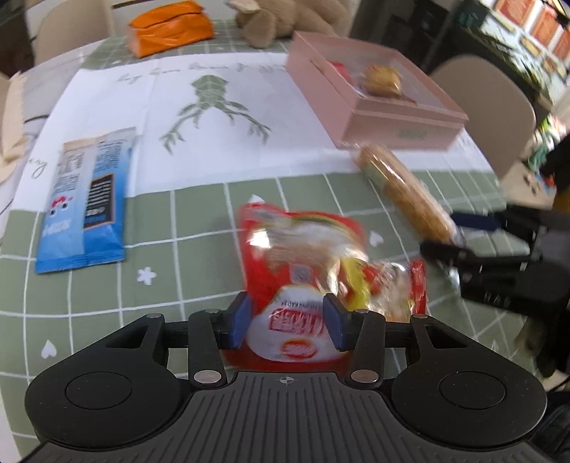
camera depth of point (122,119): 0.250 metres.
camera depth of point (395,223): 0.241 metres.
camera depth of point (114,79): 0.292 metres.
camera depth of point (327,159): 0.267 metres.
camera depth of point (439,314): 0.202 metres.
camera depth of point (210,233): 0.203 metres.
